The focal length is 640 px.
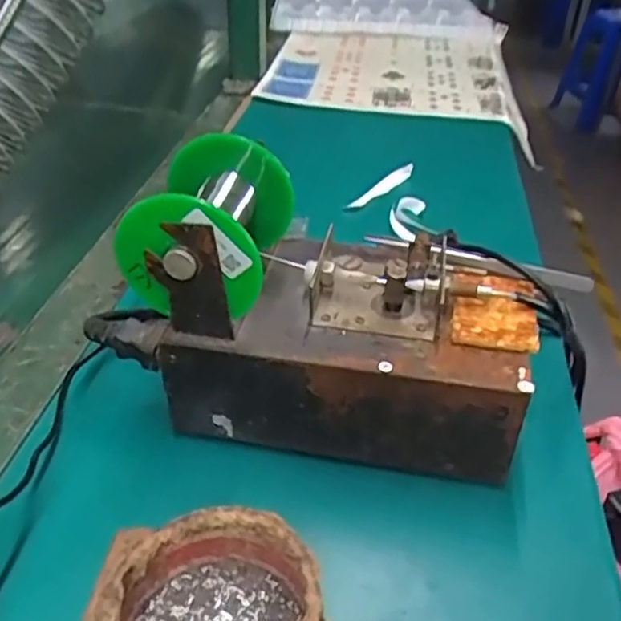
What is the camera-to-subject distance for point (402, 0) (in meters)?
1.127

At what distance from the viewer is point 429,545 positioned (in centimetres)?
30.8

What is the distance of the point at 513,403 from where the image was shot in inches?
11.55

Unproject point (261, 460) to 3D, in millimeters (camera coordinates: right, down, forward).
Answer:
(-26, 80, 342)

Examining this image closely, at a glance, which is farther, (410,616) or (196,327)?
(196,327)

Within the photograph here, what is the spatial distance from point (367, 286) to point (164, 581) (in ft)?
0.573

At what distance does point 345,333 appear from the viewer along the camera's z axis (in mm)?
319

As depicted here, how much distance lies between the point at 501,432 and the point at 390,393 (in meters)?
0.057

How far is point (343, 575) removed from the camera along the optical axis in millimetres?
291

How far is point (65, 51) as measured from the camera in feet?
1.425

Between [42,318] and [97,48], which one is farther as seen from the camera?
[97,48]

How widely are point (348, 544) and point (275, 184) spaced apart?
0.185 metres

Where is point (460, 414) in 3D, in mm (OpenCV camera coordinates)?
(71, 49, 304)

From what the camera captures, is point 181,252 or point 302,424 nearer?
point 181,252

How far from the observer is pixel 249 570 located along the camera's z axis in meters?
0.287

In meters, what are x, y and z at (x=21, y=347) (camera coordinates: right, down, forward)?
(-0.184, 0.024, 0.408)

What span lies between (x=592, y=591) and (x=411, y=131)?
555mm

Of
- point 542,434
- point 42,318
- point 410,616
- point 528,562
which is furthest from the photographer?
point 42,318

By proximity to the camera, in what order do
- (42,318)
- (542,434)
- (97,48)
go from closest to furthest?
(542,434)
(42,318)
(97,48)

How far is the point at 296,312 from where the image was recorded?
334mm

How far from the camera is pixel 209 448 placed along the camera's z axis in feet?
1.141

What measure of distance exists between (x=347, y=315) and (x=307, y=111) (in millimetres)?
482

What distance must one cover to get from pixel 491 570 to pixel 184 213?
0.707 ft
